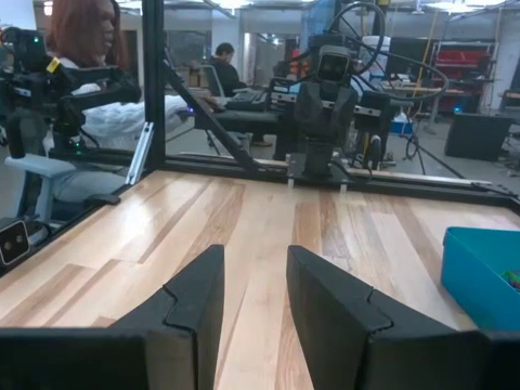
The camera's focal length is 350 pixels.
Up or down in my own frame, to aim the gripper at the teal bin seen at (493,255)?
down
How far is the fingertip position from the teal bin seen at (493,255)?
44.9 centimeters
